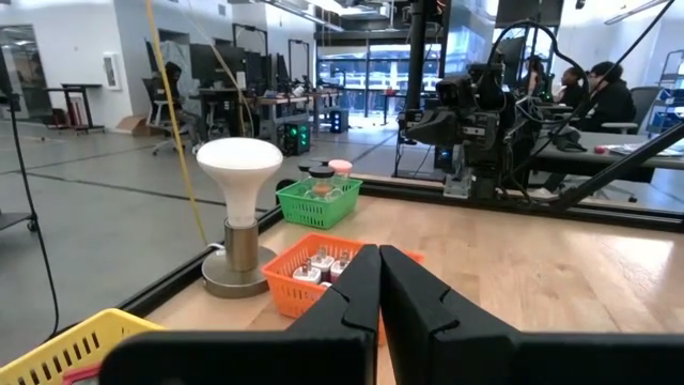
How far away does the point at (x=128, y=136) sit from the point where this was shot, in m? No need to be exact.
5.2 m.

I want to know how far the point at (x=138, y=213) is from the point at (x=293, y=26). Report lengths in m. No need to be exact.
3.2 m.

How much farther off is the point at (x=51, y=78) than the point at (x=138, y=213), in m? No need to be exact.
2.1 m.

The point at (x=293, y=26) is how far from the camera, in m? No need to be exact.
4.6 m.

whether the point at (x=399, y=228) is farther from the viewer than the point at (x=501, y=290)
Yes.

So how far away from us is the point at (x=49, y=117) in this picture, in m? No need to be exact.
5.0 m.

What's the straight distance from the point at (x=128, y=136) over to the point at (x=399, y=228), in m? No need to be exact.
5.8 m.

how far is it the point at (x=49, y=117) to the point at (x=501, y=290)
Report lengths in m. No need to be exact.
6.5 m.

